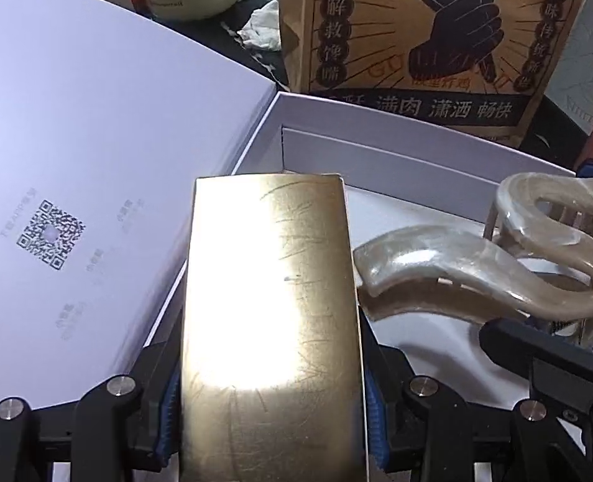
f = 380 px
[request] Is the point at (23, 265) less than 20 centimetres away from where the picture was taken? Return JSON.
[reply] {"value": true}
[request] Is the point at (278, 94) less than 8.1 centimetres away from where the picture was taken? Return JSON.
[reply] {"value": false}
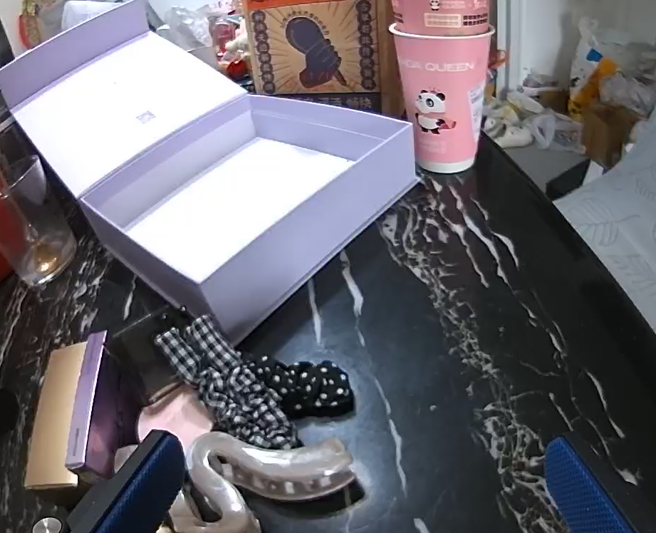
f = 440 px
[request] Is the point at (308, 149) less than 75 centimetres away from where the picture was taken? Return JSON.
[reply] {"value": true}
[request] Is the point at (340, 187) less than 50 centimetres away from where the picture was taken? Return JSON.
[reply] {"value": true}
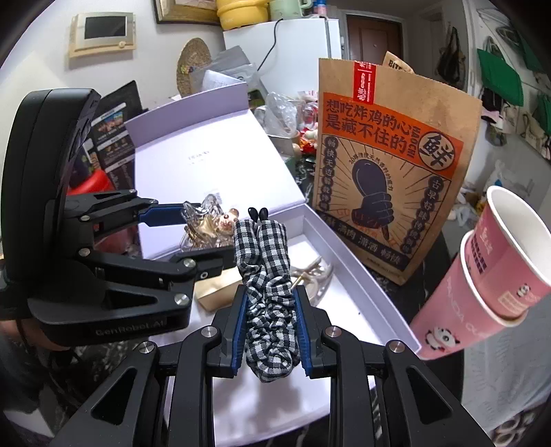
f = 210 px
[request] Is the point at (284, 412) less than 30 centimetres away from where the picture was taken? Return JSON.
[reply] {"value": true}
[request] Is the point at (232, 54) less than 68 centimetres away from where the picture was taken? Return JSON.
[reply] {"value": true}
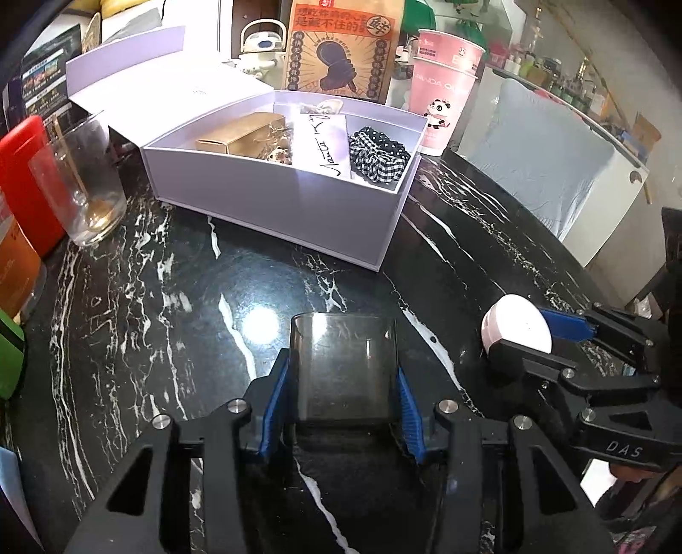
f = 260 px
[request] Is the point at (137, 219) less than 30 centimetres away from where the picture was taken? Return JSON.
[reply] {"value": true}
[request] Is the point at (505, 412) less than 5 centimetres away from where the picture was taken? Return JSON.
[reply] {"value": false}
